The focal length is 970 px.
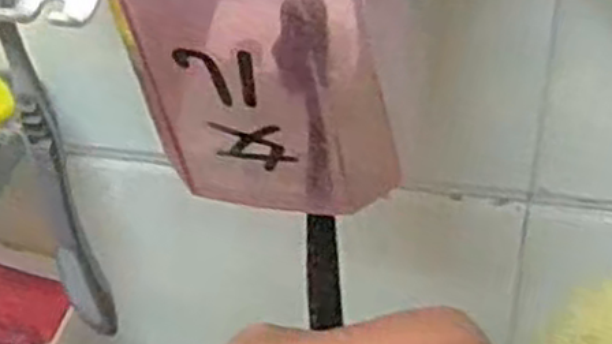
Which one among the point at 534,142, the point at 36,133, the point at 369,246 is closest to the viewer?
the point at 36,133

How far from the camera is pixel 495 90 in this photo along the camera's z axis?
406 millimetres

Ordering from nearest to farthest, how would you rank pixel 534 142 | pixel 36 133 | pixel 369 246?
pixel 36 133 < pixel 534 142 < pixel 369 246

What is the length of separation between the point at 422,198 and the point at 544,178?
5.7 centimetres

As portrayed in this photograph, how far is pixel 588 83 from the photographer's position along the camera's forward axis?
0.399 metres

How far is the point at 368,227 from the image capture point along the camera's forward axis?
18.45 inches

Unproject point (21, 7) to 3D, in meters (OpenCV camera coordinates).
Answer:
(-0.080, -0.046, 0.269)

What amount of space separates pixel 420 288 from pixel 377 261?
27mm

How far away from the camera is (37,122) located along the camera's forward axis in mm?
302

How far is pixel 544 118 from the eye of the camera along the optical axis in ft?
1.358

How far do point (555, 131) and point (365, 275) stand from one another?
12.3cm

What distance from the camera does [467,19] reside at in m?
0.379

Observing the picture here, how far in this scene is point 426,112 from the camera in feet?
1.363

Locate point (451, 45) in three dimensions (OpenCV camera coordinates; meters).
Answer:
(0.058, -0.050, 0.389)

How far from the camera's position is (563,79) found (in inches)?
15.70

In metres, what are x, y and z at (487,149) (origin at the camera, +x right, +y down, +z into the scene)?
(0.079, -0.010, 0.430)

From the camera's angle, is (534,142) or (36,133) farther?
(534,142)

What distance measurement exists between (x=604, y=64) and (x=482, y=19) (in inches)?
2.11

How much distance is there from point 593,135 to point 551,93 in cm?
3.1

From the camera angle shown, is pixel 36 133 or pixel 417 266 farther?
pixel 417 266

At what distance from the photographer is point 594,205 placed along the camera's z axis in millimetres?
446

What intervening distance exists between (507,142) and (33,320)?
0.276m

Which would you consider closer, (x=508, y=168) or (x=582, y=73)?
(x=582, y=73)
